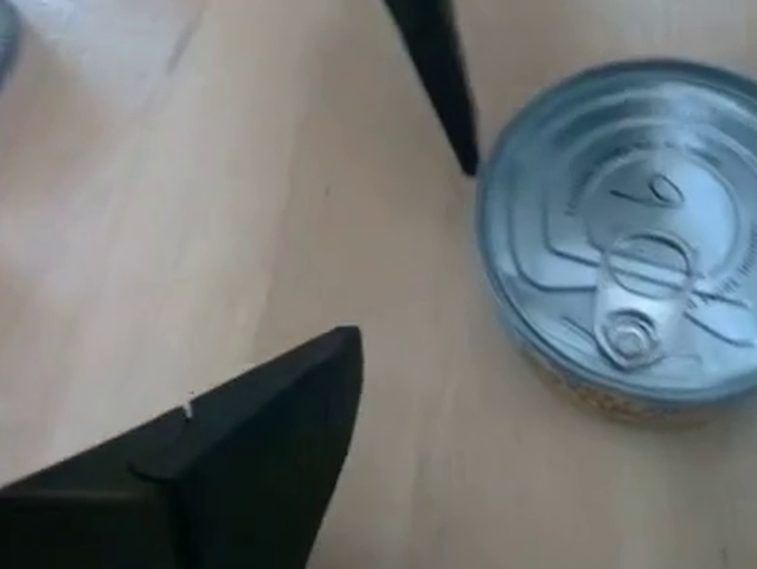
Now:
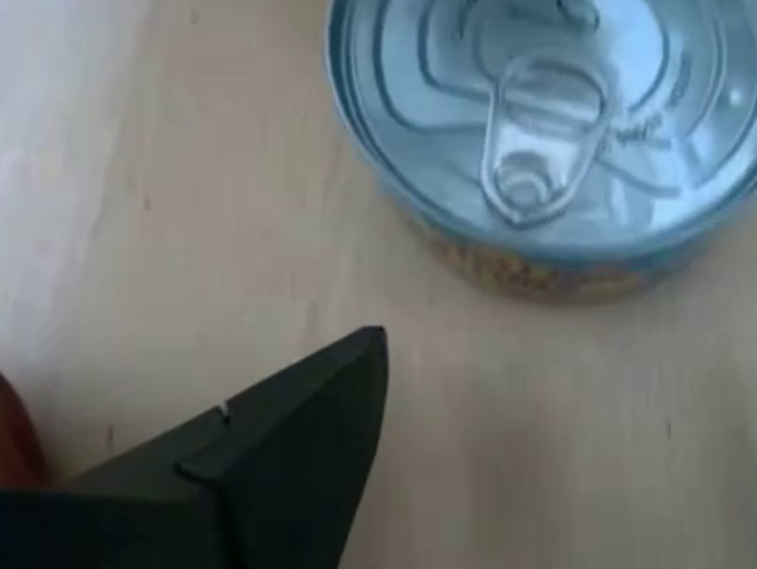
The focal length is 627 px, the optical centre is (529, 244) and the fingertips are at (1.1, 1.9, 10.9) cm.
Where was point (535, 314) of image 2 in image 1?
[623, 441]
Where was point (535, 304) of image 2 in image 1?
[622, 432]
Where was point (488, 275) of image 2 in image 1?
[593, 403]
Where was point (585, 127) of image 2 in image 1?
[675, 288]
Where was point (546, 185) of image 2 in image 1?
[646, 336]
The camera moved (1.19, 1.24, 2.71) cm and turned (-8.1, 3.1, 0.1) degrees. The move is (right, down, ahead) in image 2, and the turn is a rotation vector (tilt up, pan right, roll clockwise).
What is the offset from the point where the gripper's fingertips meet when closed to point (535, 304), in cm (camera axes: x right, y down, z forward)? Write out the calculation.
In image 1: (622, 432)
Lens distortion: small
With the camera's turn undone = (622, 432) rotated by (8.1, -3.1, -0.1) degrees = (585, 338)
Parallax in x = 585 - 535 = 50 px
Pixels from centre = 585 - 529 = 56 px
Depth = (focal length * move right - pixels from centre * move ahead) / parallax = (627 * 1.19 - 56 * 2.71) / 50 = (746.13 - 151.76) / 50 = 594.37 / 50 = 11.9 cm
Right of the camera = (x - centre x) * depth / focal length = (535 - 529) * 11.9 / 627 = 0.1 cm
Down from the camera = (y - centre y) * depth / focal length = (304 - 244) * 11.9 / 627 = 1.1 cm
From the fingertips = (right, down, depth) - fingertips = (0.1, 1.1, 11.9) - (1.1, 1.9, 10.9) = (-1.0, -0.8, 1.0) cm
Between the fingers? maybe
